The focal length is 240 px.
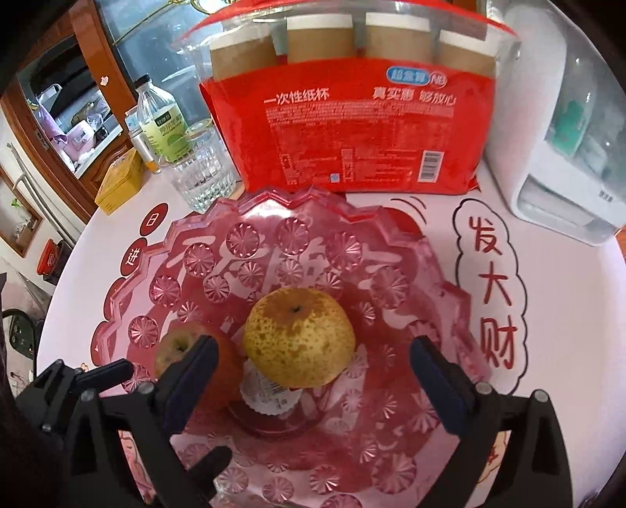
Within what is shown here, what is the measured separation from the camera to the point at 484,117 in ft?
0.482

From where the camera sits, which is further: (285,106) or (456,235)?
(456,235)

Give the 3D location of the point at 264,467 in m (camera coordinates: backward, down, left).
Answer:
(-0.139, 0.159, 0.040)

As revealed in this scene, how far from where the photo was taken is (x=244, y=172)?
24.3cm

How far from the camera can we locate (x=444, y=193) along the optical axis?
23.9cm

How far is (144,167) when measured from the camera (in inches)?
16.07

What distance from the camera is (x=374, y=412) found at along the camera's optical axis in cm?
13.8

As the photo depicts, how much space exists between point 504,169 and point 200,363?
338 millimetres

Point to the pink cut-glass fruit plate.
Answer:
(432, 287)

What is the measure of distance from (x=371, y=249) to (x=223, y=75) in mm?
193

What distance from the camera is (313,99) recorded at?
0.160 metres

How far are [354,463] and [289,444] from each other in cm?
5.6

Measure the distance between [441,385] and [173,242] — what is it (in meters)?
0.211

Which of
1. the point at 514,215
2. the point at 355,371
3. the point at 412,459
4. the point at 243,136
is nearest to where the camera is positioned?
the point at 412,459

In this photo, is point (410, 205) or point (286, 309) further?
point (410, 205)

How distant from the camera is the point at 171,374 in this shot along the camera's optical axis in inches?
2.94

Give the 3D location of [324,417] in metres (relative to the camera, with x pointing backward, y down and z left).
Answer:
(-0.156, 0.112, -0.008)

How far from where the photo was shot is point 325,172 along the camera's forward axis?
231 millimetres
